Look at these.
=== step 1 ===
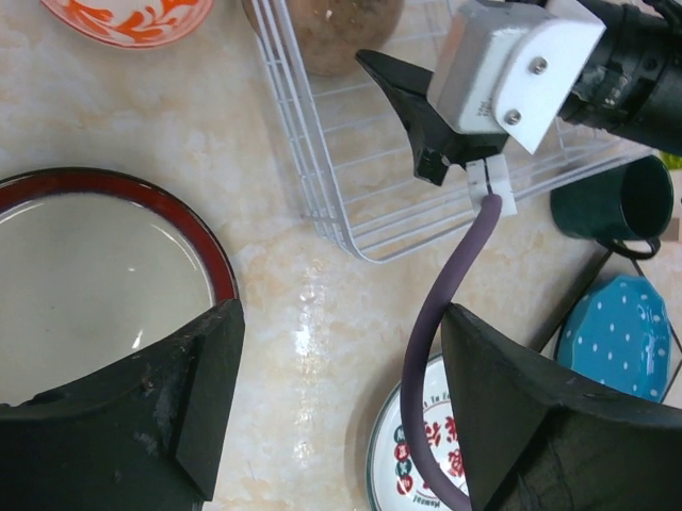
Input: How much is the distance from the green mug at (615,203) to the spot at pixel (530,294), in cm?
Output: about 12.7 centimetres
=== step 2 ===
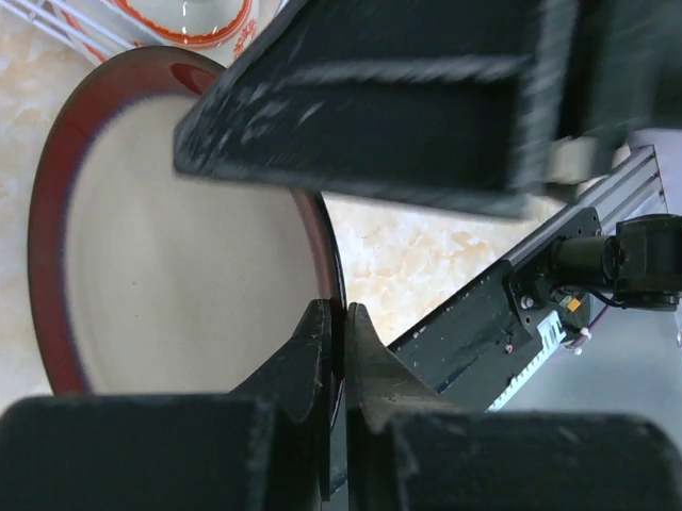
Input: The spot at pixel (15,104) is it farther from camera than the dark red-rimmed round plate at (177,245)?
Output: yes
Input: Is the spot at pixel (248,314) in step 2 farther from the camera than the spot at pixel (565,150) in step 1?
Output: no
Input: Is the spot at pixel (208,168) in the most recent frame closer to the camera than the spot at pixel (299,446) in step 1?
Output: yes
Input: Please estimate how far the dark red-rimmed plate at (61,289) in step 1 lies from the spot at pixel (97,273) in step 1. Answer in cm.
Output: about 2.4 centimetres
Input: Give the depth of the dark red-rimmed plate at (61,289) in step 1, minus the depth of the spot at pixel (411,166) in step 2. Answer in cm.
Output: 21.4 centimetres
